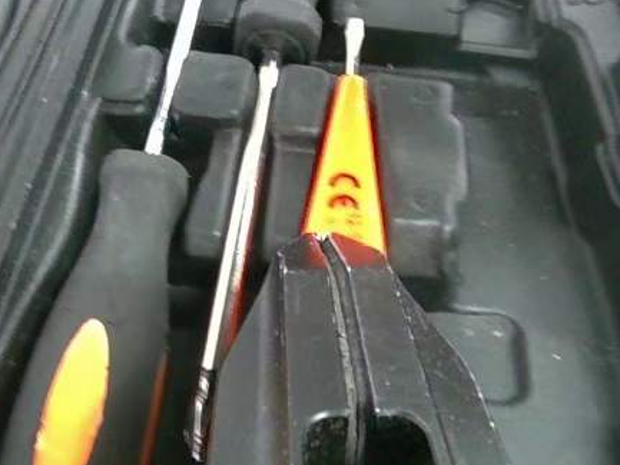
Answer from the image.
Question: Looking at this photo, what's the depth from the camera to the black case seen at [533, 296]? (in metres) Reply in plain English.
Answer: 0.126 meters.

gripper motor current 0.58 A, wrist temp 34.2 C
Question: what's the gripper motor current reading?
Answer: 0.58 A

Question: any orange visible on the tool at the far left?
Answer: yes, on its handle

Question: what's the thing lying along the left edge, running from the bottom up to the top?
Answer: a screwdriver

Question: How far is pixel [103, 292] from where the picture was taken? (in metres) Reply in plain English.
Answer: It's 0.099 meters away.

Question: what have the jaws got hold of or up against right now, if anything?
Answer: The jaw tips are at the yellow-orange handle of a small screwdriver, and look to be gripping or touching it.

